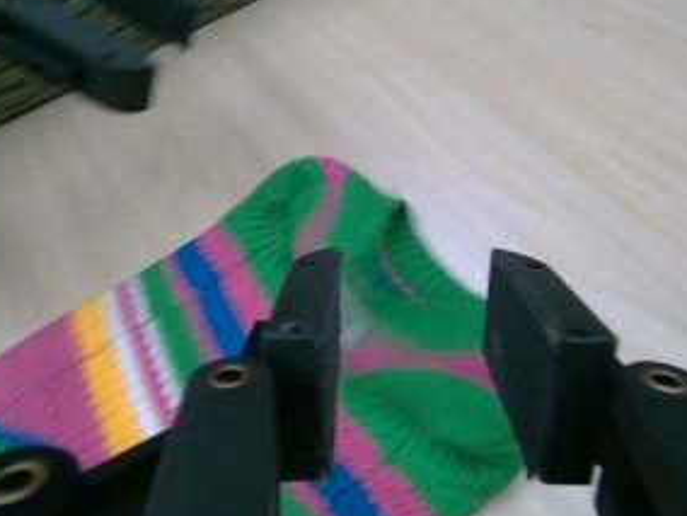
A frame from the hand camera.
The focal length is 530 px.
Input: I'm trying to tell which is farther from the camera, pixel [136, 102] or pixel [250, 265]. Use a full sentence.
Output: Out of pixel [136, 102] and pixel [250, 265], the one further from the camera is pixel [250, 265].
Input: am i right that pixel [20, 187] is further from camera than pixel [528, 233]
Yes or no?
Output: yes
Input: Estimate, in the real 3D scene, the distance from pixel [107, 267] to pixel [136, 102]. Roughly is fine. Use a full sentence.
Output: The real-world distance between pixel [107, 267] and pixel [136, 102] is approximately 5 inches.
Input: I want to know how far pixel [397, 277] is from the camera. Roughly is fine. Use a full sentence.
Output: In camera coordinates, pixel [397, 277] has a depth of 9 inches.
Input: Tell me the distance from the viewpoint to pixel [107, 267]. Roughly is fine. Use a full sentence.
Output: Pixel [107, 267] is at a depth of 10 inches.
